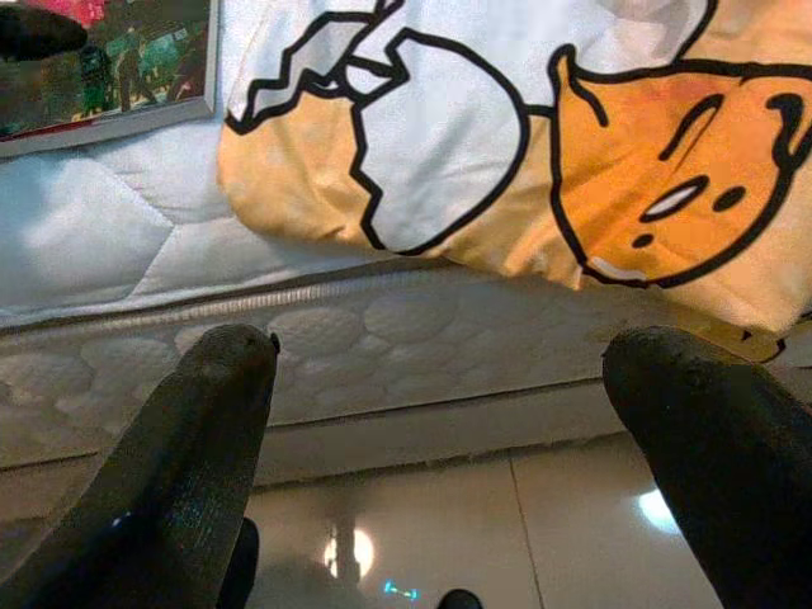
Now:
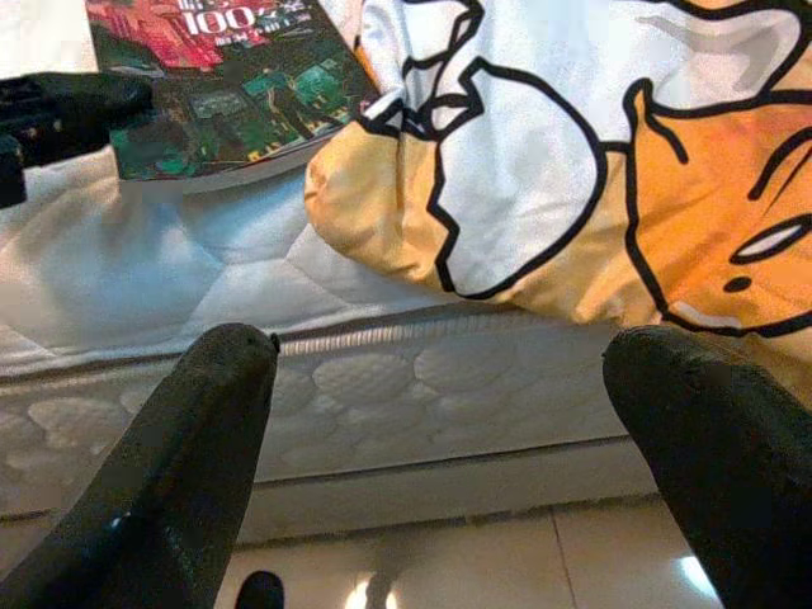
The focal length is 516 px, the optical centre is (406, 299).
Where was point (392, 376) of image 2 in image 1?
[342, 329]
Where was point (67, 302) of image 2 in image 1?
[20, 262]
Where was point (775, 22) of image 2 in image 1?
out of view
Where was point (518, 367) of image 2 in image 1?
[461, 319]
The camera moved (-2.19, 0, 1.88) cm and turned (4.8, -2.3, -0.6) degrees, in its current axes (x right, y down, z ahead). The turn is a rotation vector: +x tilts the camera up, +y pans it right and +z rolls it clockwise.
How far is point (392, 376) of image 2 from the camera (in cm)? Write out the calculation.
Match in image 1: (342, 329)
Lens distortion: small
With the camera's turn undone = (342, 329) rotated by (-4.8, 2.3, 0.6) degrees = (362, 372)
Shift in x = 362 - 392 = -30 px
Pixels from centre = 362 - 406 = -44 px
Depth = (focal length * move right - pixels from centre * move ahead) / shift = (516 * (-2.19) - (-44) * 1.88) / (-30) = (-1130.04 - (-82.72)) / (-30) = -1047.32 / (-30) = 34.9 cm
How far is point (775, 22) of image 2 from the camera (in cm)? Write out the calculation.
Match in image 1: out of view, so can't triangulate
Estimated depth ≈ 24.0 cm
